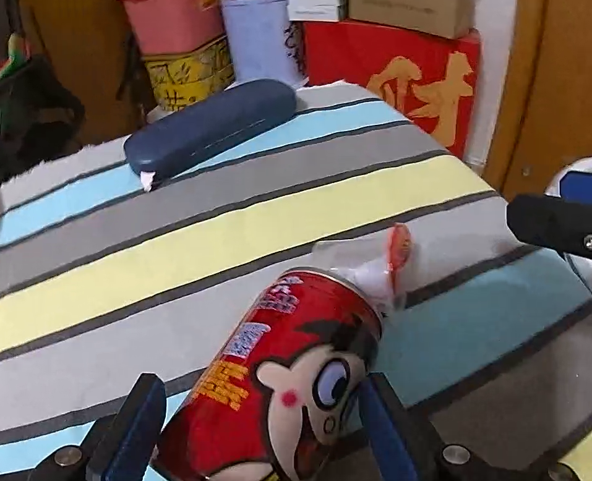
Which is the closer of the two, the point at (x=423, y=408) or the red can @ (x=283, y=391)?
The red can @ (x=283, y=391)
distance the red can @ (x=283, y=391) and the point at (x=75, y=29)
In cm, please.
Approximately 94.7 cm
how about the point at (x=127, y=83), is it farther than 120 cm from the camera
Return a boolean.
False
